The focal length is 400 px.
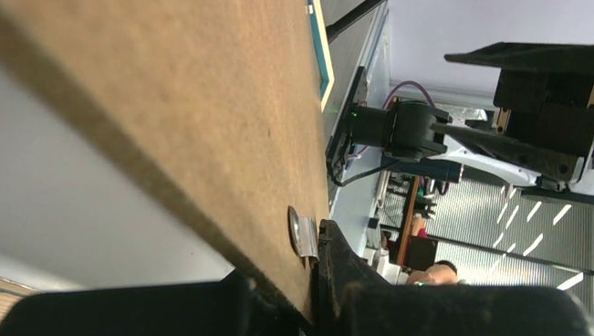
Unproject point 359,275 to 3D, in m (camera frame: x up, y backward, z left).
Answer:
(-0.024, -0.087, -0.014)

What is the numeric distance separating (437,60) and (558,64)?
601mm

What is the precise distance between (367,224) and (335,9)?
0.652 meters

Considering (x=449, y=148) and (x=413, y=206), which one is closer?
(x=449, y=148)

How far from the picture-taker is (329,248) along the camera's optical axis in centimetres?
10.5

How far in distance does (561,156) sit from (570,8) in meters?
0.527

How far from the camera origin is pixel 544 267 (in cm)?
357.7

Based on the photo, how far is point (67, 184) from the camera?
7.43 inches

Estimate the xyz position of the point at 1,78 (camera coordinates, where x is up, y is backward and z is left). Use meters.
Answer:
(0.033, -0.155, 0.110)

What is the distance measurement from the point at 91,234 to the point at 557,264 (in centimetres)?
432.9

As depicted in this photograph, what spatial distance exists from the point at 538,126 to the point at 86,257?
14.04 inches

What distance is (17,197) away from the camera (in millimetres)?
169

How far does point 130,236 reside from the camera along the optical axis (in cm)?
23.2

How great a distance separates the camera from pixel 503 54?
0.329m

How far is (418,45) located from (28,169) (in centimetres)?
83.3

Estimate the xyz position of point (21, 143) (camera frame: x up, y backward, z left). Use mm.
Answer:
(10, -166, 111)

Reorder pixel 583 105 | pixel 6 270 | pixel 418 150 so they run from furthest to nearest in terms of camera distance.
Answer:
pixel 418 150, pixel 583 105, pixel 6 270

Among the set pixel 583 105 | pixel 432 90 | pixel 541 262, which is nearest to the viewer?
pixel 583 105

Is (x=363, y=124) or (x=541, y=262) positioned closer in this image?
(x=363, y=124)

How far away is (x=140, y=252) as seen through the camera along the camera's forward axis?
0.243 meters

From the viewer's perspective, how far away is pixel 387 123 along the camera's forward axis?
0.601m

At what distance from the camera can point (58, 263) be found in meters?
0.192

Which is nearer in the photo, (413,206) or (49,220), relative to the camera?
(49,220)
